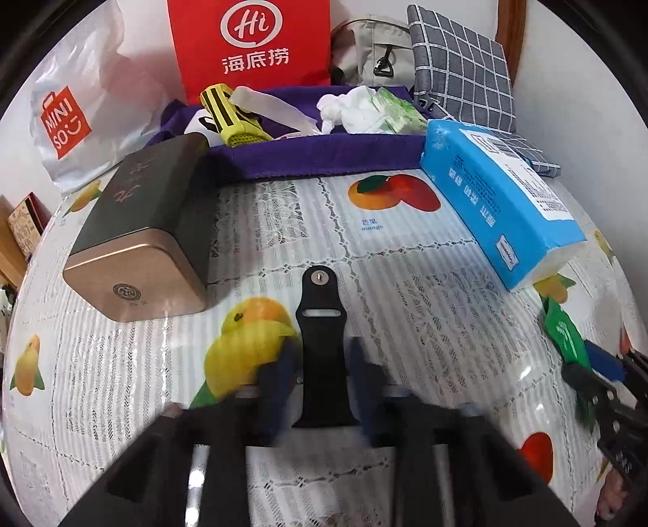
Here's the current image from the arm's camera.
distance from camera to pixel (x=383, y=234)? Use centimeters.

I'd say 17.0 cm.

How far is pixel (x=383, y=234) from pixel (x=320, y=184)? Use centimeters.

Estimated: 7.2 cm.

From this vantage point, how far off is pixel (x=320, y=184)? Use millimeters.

It's about 199 mm away.

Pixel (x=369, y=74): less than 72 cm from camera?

yes

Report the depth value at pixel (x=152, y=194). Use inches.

4.0 in from the camera.

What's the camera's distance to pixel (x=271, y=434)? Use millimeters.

Estimated at 65 mm.

